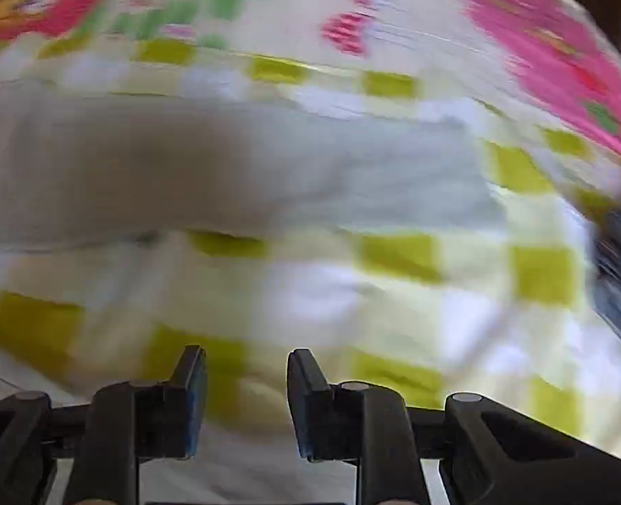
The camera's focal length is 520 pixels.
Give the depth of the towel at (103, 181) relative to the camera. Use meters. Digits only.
0.344

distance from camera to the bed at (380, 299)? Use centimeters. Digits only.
31.8

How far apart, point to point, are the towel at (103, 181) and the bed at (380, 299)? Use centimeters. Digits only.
20.8

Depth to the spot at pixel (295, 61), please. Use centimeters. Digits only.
51.7

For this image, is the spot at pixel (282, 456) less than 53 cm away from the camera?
Yes.

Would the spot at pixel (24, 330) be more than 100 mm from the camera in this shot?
Yes.

